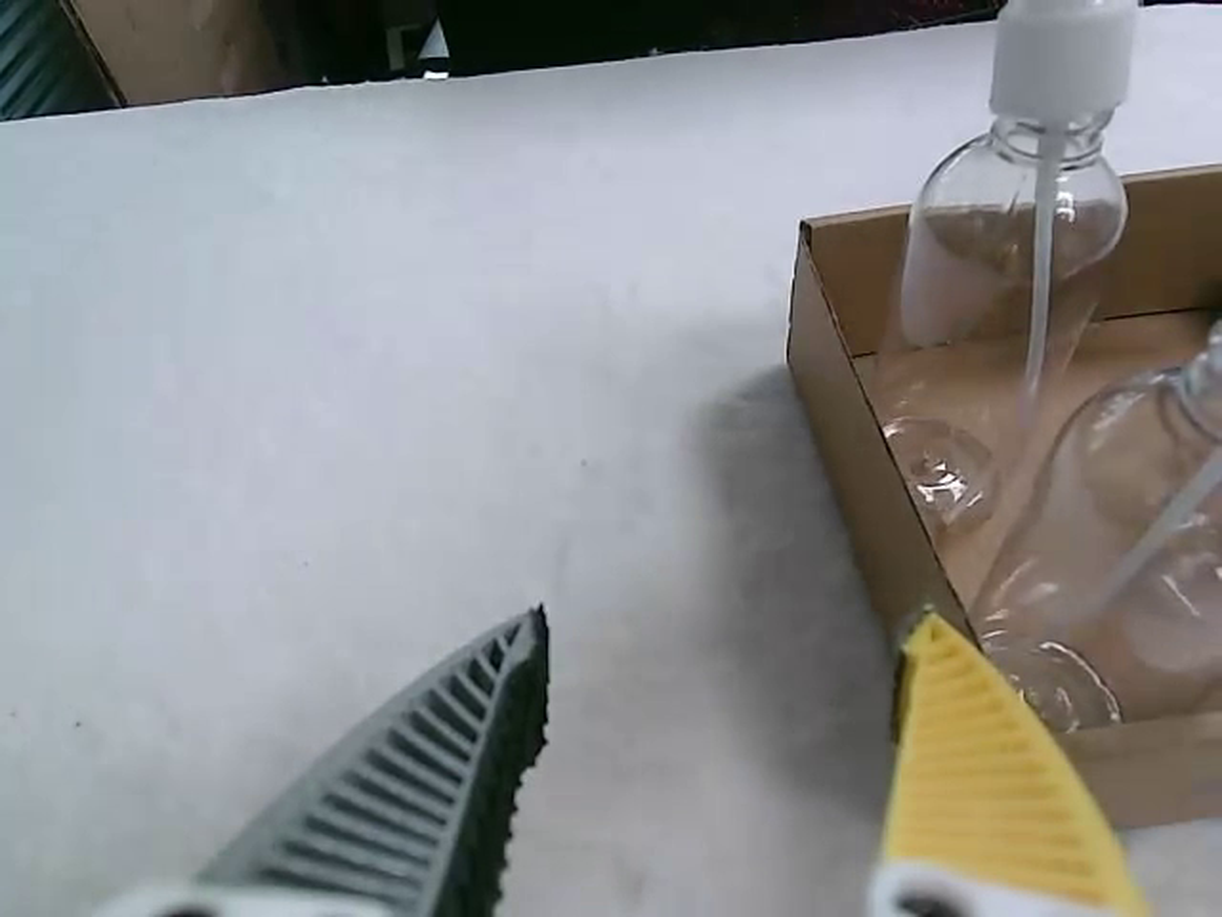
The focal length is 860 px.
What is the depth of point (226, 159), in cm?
42.6
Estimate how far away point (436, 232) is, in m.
0.373
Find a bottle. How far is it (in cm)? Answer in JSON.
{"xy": [1016, 224], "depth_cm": 18.2}
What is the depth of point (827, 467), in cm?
27.0
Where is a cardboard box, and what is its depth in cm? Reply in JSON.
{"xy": [1152, 772], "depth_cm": 17.4}
